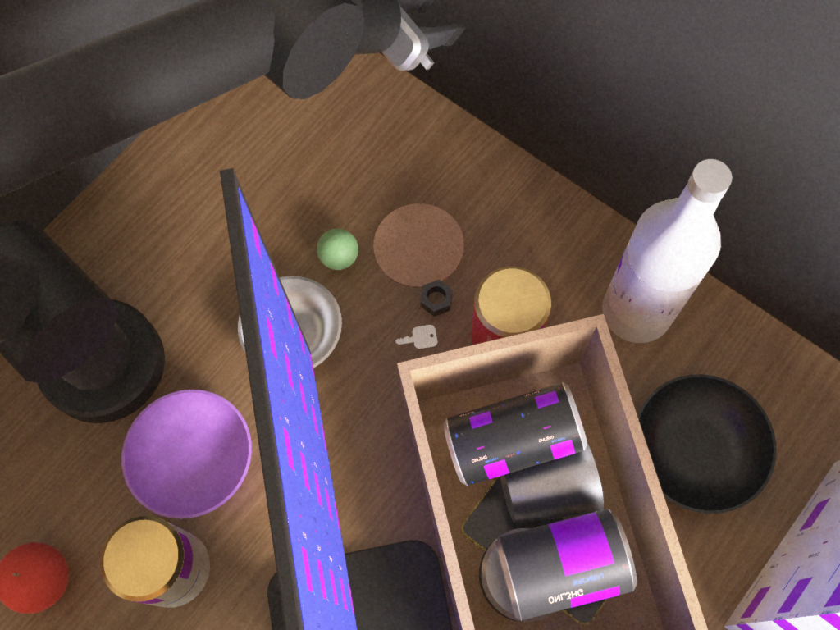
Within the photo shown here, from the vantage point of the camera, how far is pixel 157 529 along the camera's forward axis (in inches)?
33.32

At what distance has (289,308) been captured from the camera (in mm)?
753

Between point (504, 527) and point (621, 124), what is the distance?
1.507 feet

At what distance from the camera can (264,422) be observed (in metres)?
0.505

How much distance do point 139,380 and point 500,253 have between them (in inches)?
16.02

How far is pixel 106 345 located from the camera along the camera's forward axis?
91.6 cm

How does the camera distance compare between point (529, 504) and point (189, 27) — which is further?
point (529, 504)

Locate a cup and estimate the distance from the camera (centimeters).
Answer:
[554, 489], 88.6 centimeters

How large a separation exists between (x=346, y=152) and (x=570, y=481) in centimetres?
46.1

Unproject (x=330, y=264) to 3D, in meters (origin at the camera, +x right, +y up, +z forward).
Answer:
(-0.096, 0.054, 1.019)

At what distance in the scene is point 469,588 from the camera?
0.926m

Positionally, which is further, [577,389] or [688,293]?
[577,389]

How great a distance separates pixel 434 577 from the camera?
0.924 metres

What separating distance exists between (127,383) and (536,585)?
18.03 inches

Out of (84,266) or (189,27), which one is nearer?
(189,27)

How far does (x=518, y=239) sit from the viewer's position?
1055mm

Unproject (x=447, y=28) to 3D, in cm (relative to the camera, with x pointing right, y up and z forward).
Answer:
(2.9, 30.5, 101.2)

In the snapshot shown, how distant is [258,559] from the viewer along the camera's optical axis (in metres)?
0.943
